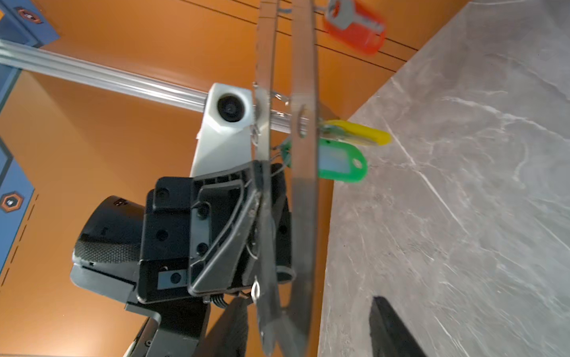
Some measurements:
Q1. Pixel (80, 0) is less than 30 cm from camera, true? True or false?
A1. false

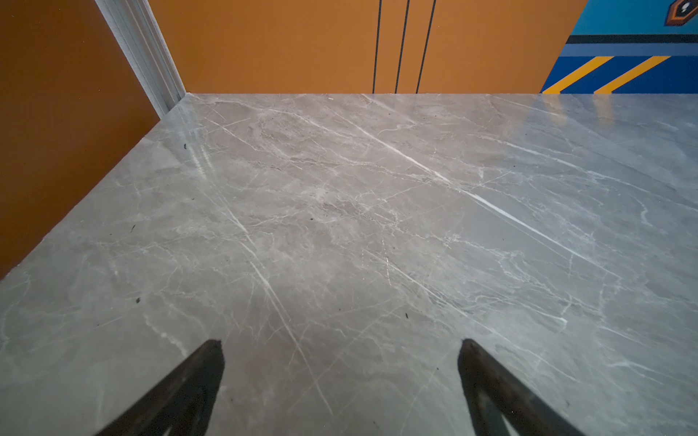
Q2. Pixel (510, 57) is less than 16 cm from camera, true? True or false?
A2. false

